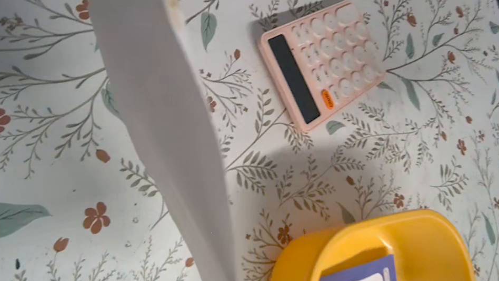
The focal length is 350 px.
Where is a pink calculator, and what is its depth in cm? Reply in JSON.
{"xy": [322, 59], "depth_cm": 32.0}
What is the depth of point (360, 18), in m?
0.366
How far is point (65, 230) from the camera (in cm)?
21.3
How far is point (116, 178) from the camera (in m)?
0.232
